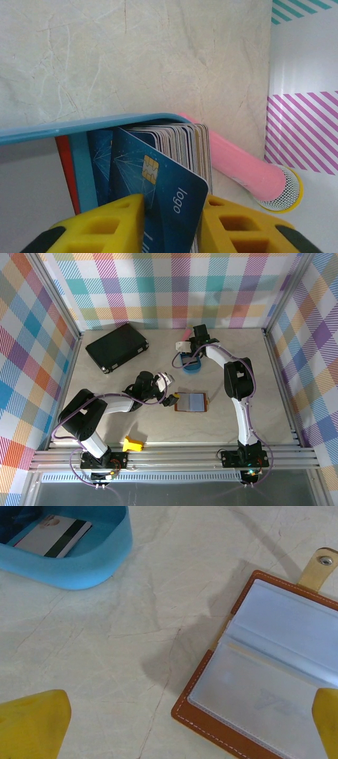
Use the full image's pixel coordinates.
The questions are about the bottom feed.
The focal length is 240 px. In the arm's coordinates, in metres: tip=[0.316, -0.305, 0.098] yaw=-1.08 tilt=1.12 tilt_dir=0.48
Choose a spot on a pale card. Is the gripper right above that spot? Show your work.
Pale card: at (53, 533)
Spot straight below the gripper: (187, 741)
Error right in the picture ≈ -0.144 m
Error up in the picture ≈ 0.196 m
Picture right, in the arm's axes = (cos(yaw), sin(yaw)) = (cos(-1.08), sin(-1.08)) = (0.471, -0.882)
Picture up, in the arm's axes = (-sin(yaw), cos(yaw)) = (0.882, 0.471)
Move = error right * picture right + error up * picture up = -0.144 * (0.471, -0.882) + 0.196 * (0.882, 0.471) = (0.105, 0.219) m
Target = tip + move = (0.316, -0.305) + (0.105, 0.219) = (0.421, -0.086) m
Distance to move = sqrt(0.105^2 + 0.219^2) = 0.243 m
Lined up (within 0.02 m)? 0.243 >= 0.02, so no
